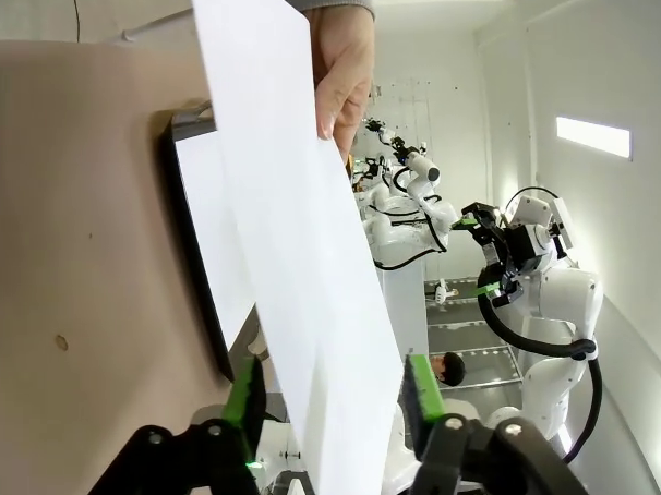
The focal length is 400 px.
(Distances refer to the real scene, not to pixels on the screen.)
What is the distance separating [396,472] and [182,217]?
0.64 meters

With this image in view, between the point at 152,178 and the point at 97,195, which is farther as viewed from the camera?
the point at 152,178

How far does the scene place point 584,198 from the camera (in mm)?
2659

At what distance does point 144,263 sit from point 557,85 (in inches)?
136.81

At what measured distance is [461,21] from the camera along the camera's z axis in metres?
3.97

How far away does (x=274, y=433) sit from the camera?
784mm

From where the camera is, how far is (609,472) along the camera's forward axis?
210.0 centimetres

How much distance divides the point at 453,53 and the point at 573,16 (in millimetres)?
2273

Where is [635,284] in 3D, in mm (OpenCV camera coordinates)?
(1995, 228, 2020)

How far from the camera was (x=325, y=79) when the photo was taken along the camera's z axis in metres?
0.24

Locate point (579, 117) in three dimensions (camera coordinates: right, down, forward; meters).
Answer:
(1.930, -1.016, 2.509)

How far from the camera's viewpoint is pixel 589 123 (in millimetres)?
2371

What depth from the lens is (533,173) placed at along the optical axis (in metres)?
3.58

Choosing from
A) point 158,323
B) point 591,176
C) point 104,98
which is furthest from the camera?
point 591,176

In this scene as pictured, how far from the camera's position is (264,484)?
2.567 ft

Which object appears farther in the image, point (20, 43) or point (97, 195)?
point (97, 195)

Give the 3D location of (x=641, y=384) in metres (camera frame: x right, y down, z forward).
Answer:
(2.057, 0.887, 1.894)

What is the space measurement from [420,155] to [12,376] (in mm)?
1847

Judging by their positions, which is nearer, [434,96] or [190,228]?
[190,228]

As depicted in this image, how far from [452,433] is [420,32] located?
513.1 centimetres

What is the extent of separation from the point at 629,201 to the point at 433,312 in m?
3.57

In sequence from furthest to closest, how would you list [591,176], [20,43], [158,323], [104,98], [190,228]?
[591,176] > [190,228] > [158,323] > [104,98] > [20,43]

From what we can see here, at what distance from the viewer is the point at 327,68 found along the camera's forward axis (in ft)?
0.80
